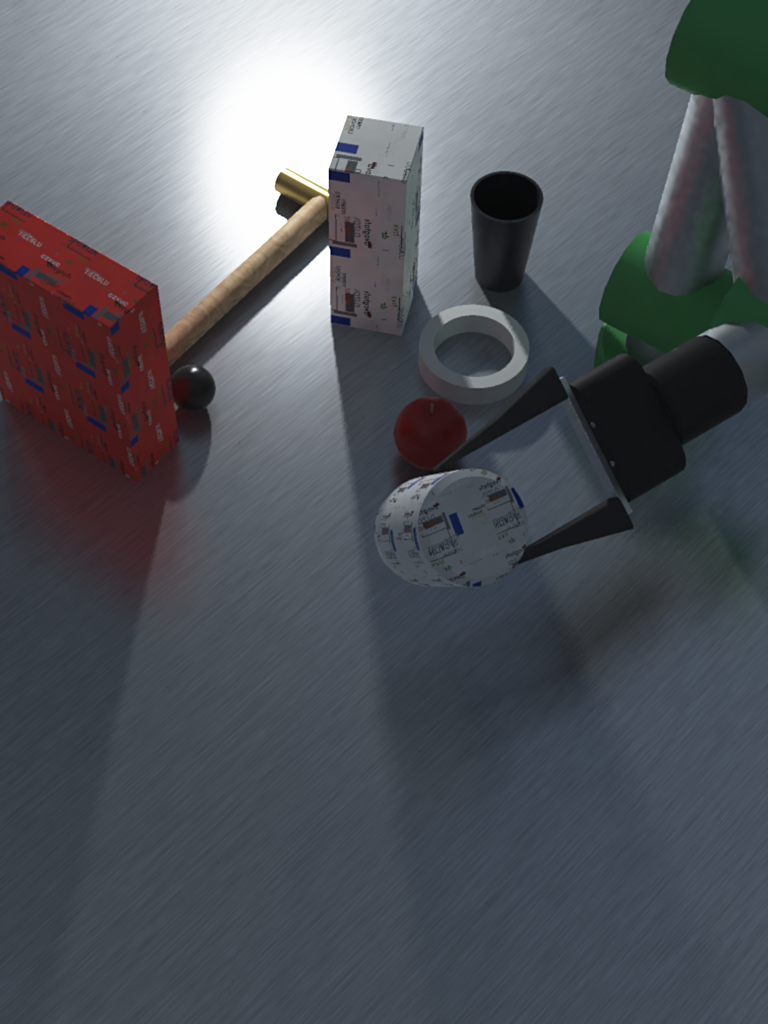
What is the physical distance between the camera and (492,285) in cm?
163.6

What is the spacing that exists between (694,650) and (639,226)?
494 millimetres

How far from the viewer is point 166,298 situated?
1633mm

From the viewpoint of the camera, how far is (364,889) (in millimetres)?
1285

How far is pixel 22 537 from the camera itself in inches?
57.81

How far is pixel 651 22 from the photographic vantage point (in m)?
1.88

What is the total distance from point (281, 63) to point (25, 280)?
1.911 feet

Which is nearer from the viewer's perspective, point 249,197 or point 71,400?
point 71,400

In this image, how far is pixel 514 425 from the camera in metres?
1.30

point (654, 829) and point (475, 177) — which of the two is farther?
point (475, 177)

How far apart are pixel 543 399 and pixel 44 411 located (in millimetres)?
478

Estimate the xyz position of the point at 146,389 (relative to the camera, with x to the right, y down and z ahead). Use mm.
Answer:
(-202, -104, 1433)

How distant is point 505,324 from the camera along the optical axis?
5.207ft

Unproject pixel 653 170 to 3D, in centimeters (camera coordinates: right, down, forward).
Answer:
(27.8, -35.3, 174.5)

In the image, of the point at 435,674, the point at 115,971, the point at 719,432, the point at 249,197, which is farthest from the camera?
the point at 249,197

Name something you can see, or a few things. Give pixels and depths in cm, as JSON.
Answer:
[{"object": "jar", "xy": [452, 529], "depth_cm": 122.6}]

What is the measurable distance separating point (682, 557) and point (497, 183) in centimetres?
40.4

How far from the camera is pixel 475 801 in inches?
52.31
